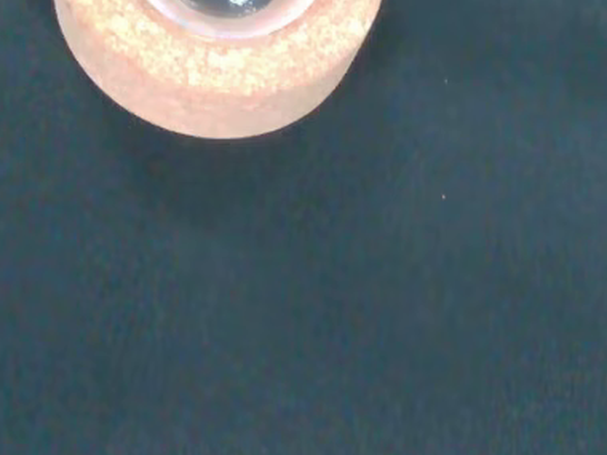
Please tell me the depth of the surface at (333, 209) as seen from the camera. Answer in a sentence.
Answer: Relative to the camera, the surface at (333, 209) sits at a depth of 25.0 cm.
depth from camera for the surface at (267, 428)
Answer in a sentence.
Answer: Looking through the camera, the surface at (267, 428) is about 23.4 cm away.
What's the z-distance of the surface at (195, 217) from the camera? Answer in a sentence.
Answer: The depth of the surface at (195, 217) is 24.3 cm.
